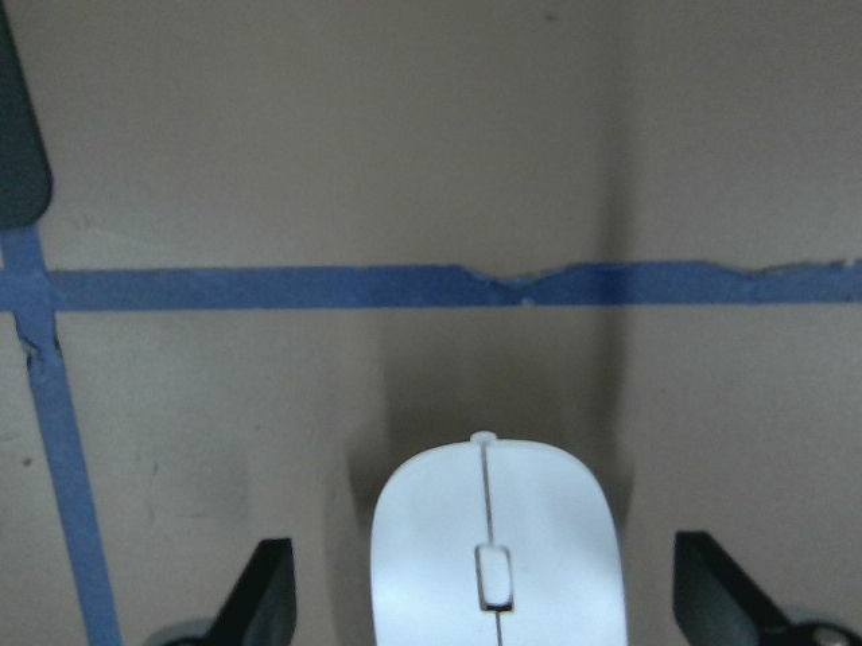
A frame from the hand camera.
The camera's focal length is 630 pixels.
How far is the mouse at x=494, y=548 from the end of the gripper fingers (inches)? 0.9
